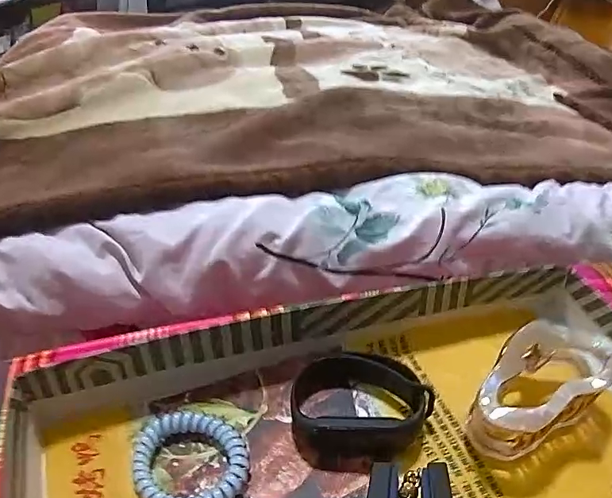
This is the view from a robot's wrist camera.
What is the distance between the camera and pixel x=232, y=9?
(A) 1.506 m
(B) 2.429 m
(A)
Work out how far pixel x=537, y=226 is from the camera's viewpoint.
(A) 0.704 m
(B) 0.490 m
(C) 1.012 m
(B)
Estimate, in the real 3D scene, the distance from pixel x=232, y=9 to pixel x=537, y=226.
(A) 0.823 m
(B) 1.387 m
(C) 2.338 m
(D) 3.940 m
(B)
how far away is pixel x=551, y=50 from pixel x=310, y=215
(A) 1.195 m
(B) 1.824 m
(C) 2.786 m
(A)
which is deeper pixel x=310, y=215 or pixel x=233, y=404
(A) pixel x=310, y=215
(B) pixel x=233, y=404
(A)
